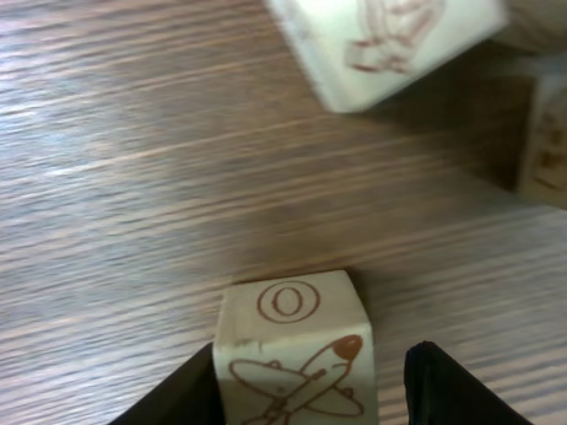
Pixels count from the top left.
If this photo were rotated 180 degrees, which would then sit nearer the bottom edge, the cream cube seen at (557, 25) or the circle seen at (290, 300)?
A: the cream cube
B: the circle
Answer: A
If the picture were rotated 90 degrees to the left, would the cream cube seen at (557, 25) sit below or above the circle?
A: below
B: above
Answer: B
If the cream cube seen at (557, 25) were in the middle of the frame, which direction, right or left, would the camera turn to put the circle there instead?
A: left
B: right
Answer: A
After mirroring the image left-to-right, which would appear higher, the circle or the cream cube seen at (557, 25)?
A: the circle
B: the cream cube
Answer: B
